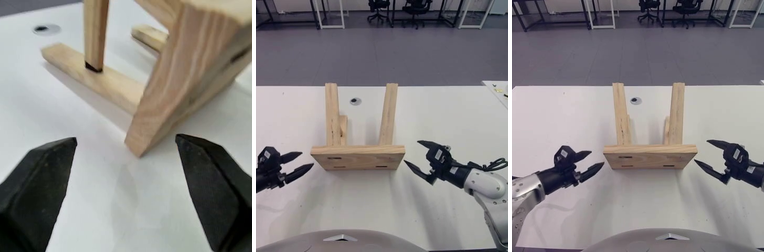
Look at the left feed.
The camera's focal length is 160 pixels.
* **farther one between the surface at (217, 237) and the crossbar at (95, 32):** the crossbar at (95, 32)
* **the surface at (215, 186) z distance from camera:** 6.3 cm
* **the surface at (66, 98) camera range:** 21.8 cm
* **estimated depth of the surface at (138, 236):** 12.3 cm
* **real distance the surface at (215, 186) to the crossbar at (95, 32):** 19.6 cm
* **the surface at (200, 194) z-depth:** 7.3 cm
